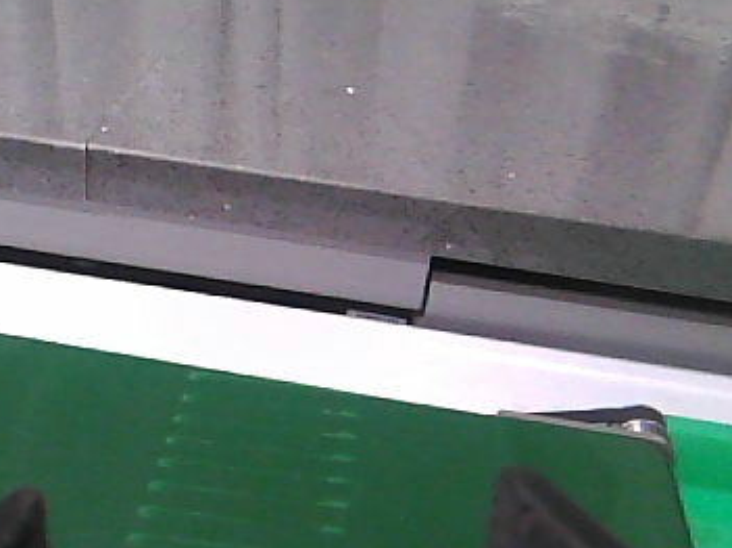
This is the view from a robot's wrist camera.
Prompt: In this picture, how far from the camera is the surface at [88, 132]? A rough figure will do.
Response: About 645 mm

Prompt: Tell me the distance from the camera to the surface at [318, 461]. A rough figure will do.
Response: About 441 mm

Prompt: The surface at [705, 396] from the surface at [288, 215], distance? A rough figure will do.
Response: About 276 mm

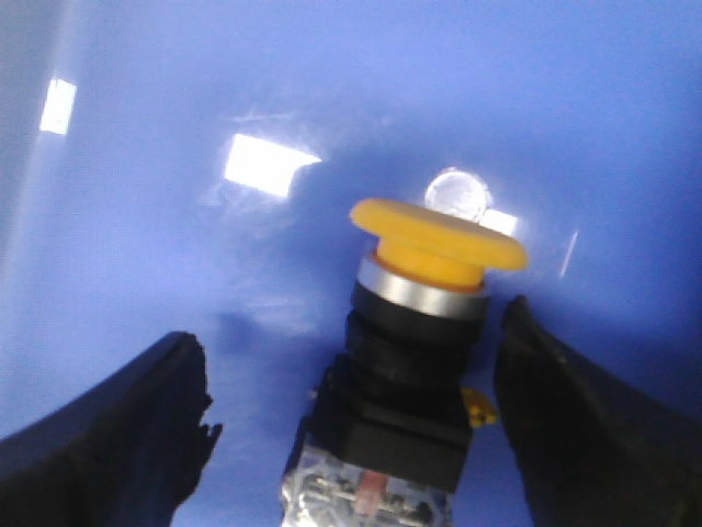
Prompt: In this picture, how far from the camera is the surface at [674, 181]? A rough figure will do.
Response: About 134 mm

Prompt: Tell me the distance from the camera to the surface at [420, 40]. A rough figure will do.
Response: About 135 mm

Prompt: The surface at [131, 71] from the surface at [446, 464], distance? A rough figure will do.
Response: About 120 mm

